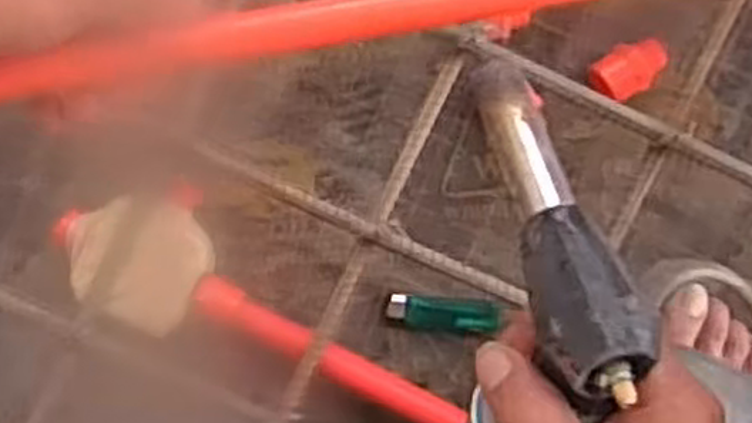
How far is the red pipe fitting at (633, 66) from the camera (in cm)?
74.3
